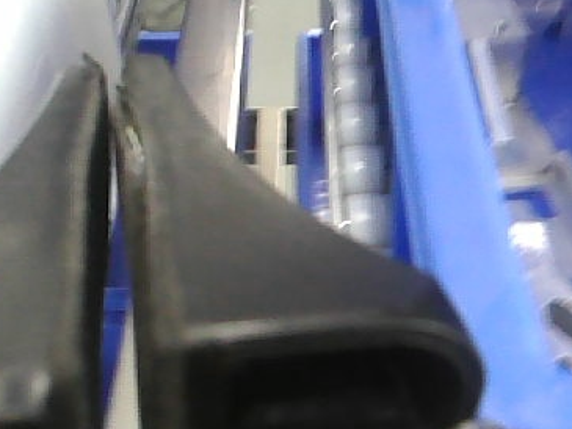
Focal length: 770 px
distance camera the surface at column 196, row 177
9.0 cm
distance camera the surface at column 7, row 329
6.3 cm
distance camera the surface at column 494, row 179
15.1 cm
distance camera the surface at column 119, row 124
10.7 cm
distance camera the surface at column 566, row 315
32.0 cm
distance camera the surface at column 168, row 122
10.3 cm
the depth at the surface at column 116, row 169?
11.2 cm
